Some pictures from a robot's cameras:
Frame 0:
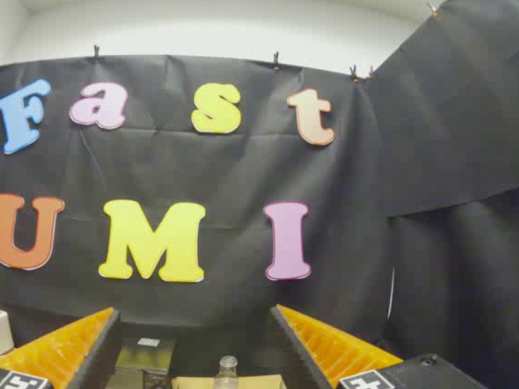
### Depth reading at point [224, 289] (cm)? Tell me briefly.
Estimated at 91.7 centimetres.

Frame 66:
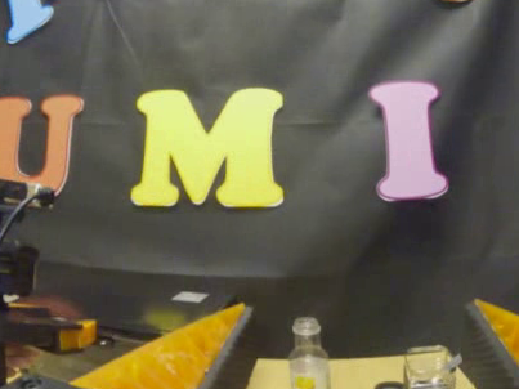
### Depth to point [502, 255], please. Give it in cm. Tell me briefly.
81.8 centimetres or so.

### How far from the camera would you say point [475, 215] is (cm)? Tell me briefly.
The camera is 83.7 centimetres from point [475, 215].

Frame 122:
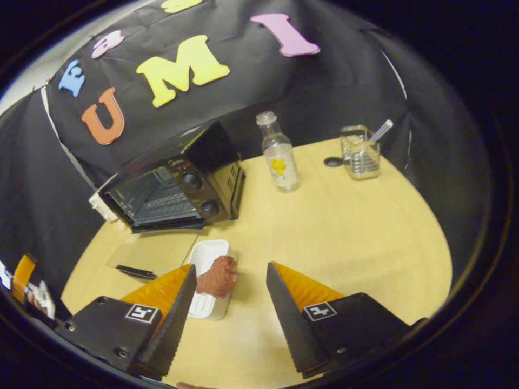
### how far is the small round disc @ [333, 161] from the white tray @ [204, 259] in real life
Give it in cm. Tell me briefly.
About 43.2 centimetres, straight-line.

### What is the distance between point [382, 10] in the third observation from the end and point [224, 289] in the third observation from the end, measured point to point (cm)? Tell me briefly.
Close to 290.7 centimetres.

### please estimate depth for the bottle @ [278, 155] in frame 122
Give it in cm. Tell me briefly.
35.1 centimetres from the camera.

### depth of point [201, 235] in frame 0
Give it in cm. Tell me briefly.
Depth: 95.2 centimetres.

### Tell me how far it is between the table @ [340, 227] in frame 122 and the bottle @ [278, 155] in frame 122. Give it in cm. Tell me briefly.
About 20.1 centimetres apart.

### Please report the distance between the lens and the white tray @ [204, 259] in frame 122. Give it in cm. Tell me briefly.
28.7 centimetres.

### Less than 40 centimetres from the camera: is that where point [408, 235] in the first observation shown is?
no

